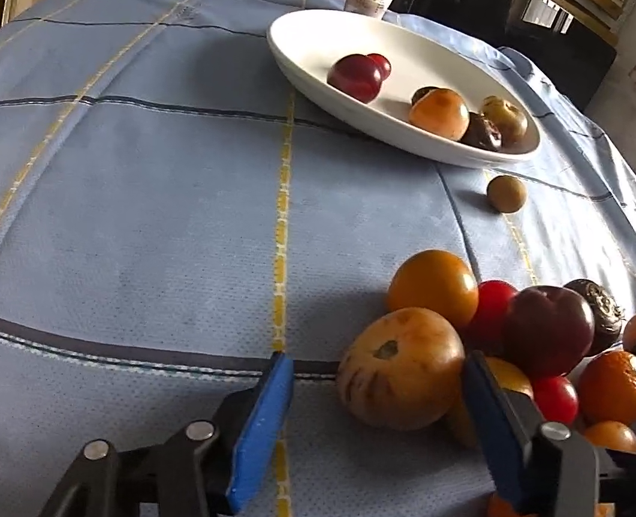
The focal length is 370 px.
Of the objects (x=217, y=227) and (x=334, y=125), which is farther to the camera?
(x=334, y=125)

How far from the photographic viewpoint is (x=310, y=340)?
14.7cm

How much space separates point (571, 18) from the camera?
98.1 centimetres

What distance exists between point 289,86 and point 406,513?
281 millimetres

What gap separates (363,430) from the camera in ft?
0.42

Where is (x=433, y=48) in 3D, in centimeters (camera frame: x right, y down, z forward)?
(12.4, -24.6, 36.2)

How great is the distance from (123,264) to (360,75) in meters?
0.19

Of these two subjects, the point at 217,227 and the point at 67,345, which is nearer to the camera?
the point at 67,345

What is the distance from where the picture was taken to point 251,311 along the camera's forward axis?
0.487ft

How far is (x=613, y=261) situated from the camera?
9.94 inches

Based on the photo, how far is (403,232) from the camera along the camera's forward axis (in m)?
0.20

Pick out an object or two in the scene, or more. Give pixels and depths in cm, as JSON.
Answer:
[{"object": "dark plum", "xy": [550, 330], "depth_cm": 11.5}, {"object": "white oval bowl", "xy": [322, 36], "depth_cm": 31.6}, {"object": "orange persimmon-like fruit", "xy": [433, 288], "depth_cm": 14.0}, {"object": "striped tan fruit", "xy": [403, 375], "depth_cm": 10.9}, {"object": "small brown fruit", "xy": [506, 193], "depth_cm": 22.4}]

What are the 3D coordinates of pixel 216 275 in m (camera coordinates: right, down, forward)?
(-0.044, 0.007, 0.154)

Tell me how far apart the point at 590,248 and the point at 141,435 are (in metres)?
0.34

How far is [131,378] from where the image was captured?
119 mm

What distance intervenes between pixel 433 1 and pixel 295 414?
133.7 cm

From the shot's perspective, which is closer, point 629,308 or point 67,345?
point 67,345

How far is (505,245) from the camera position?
0.710 feet
